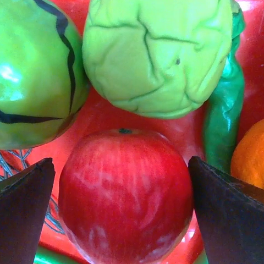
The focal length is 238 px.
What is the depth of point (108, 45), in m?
0.089
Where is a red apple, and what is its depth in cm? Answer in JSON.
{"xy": [125, 203], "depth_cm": 10.5}
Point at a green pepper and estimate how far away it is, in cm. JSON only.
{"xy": [224, 110], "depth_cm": 13.6}
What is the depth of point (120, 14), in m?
0.082
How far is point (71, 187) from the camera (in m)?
0.115
